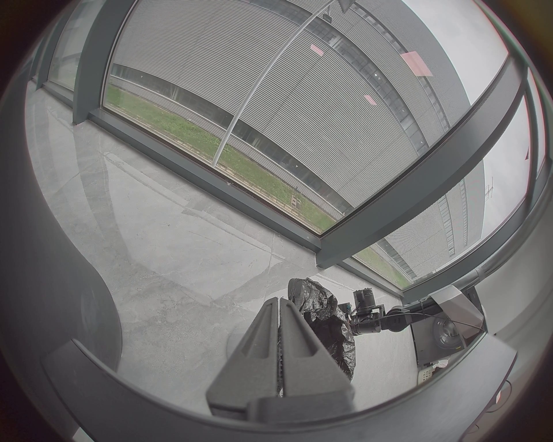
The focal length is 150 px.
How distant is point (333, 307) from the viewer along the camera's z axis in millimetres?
273

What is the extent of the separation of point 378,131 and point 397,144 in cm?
10.5

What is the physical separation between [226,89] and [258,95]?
114 mm

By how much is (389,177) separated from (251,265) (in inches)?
26.47

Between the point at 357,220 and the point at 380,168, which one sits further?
the point at 357,220

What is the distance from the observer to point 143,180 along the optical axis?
1.357 ft

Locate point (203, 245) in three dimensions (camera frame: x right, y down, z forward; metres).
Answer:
(-0.231, 0.077, 0.445)

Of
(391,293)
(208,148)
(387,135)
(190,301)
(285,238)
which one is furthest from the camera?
(391,293)

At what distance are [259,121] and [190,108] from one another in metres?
0.28

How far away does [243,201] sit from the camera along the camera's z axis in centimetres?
60.6

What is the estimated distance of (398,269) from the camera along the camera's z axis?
1.01 m

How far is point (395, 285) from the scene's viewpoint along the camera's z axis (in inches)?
46.98

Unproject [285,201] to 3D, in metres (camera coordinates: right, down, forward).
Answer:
(0.042, -0.092, 0.685)

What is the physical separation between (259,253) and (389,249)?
0.88m

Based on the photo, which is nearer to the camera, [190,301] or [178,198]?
[190,301]

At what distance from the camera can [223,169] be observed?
597 millimetres

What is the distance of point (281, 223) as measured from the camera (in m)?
0.67

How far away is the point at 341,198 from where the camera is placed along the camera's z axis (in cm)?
64.4

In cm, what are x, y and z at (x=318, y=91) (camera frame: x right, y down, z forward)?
(13.5, -41.6, 37.1)

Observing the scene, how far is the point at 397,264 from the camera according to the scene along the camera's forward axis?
3.165 ft

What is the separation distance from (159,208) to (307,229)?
65.5cm

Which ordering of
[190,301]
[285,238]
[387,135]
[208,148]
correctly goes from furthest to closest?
[285,238] > [208,148] > [387,135] > [190,301]

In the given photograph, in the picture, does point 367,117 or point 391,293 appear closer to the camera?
point 367,117
